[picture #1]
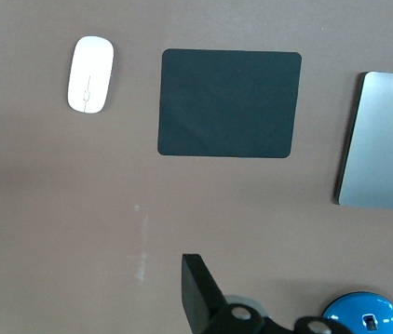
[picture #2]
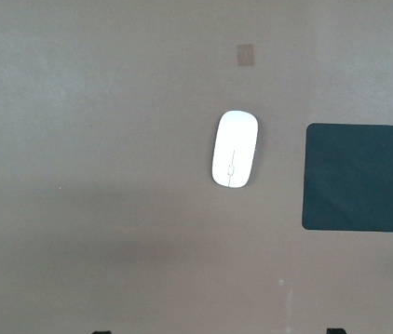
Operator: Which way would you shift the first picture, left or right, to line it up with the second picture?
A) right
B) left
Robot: A
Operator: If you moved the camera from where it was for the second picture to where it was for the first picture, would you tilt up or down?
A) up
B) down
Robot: B
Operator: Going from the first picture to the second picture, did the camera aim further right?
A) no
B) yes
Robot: A
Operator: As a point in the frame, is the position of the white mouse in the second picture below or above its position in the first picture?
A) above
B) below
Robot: B
